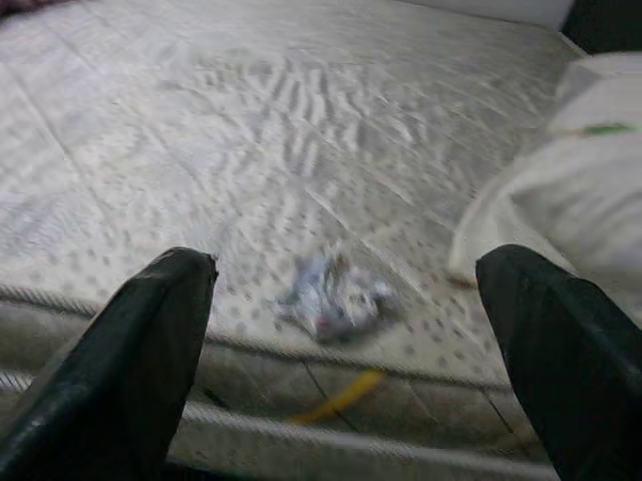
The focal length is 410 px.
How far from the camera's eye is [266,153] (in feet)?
1.598

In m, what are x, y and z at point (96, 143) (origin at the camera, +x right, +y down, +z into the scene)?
(-0.253, -0.107, 0.458)

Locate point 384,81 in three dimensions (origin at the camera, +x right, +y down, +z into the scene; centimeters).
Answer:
(11.3, -27.9, 72.3)

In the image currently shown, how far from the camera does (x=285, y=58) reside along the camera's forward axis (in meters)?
0.732

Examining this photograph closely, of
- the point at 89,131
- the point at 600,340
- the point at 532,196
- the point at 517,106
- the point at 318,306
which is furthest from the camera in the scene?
the point at 517,106

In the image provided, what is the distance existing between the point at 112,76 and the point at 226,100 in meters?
0.173

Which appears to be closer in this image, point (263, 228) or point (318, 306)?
point (318, 306)

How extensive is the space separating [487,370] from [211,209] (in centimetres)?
28.1

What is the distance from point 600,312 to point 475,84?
0.828 m

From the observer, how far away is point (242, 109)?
1.846ft

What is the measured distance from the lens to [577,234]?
0.349 m

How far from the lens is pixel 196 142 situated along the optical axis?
48.5cm

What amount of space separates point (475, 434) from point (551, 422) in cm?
27.2

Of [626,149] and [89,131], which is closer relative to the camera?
[626,149]

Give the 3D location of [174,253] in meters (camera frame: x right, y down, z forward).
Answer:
(-0.032, 0.003, 0.089)

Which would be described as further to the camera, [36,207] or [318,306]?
[36,207]

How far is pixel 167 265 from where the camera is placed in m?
0.080

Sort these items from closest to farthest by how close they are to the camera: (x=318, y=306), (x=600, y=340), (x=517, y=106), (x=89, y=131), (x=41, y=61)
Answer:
(x=600, y=340)
(x=318, y=306)
(x=89, y=131)
(x=41, y=61)
(x=517, y=106)

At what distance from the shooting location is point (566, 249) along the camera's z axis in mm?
357

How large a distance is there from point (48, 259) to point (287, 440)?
24.1 centimetres

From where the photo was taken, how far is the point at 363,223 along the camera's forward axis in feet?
1.367

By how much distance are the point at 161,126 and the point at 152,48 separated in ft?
0.890

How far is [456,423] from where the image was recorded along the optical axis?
0.307 meters
